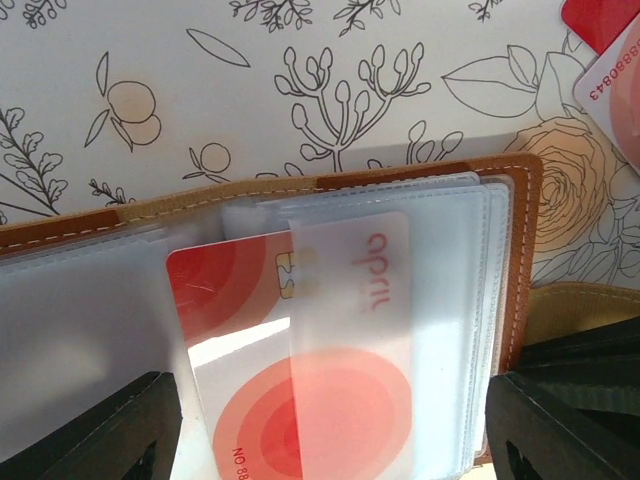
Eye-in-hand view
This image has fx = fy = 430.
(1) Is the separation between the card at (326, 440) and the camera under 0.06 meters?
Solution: no
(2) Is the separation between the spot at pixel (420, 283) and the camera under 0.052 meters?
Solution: no
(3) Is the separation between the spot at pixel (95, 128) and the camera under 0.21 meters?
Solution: yes
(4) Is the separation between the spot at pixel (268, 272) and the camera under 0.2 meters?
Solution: yes
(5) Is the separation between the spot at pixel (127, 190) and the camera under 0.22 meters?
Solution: yes
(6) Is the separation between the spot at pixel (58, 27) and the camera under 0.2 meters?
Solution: yes
